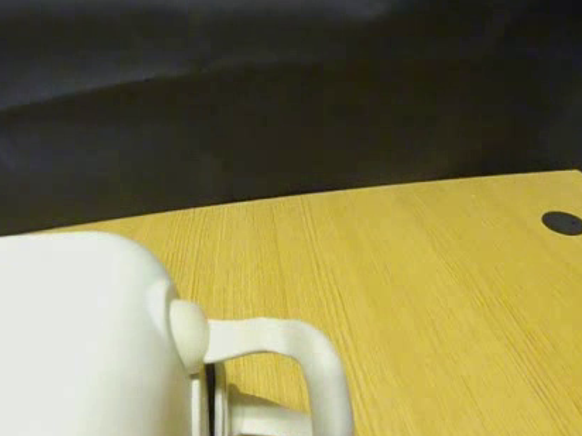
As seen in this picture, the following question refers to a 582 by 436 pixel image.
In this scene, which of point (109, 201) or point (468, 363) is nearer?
point (468, 363)

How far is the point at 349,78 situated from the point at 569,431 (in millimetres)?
413

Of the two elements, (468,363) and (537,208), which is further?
(537,208)

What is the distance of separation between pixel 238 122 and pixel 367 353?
0.982ft

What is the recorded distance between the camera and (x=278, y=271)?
389 millimetres

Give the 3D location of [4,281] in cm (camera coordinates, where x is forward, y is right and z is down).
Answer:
(15.5, -11.8, 2.6)

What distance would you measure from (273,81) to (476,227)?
0.268 metres

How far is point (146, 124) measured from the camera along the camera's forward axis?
448mm

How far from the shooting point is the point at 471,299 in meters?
0.331

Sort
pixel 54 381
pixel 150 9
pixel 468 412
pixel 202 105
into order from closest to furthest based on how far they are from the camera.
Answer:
pixel 54 381 → pixel 468 412 → pixel 150 9 → pixel 202 105

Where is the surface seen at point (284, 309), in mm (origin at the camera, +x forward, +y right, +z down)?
(343, -5, 81)

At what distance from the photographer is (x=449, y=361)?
0.276m

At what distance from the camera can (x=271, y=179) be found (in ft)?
1.651

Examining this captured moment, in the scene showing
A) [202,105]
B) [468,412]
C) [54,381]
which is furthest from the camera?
[202,105]

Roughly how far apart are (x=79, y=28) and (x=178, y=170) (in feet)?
0.690

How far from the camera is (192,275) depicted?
1.300 ft

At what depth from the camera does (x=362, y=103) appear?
46.6 cm

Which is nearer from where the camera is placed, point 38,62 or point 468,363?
point 468,363

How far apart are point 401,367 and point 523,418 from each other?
0.091 meters

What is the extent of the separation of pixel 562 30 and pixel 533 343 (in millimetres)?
426

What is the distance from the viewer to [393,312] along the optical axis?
0.328 m

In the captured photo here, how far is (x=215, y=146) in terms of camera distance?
472 mm

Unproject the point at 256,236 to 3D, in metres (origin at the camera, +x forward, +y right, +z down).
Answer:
(0.447, -0.035, 0.021)
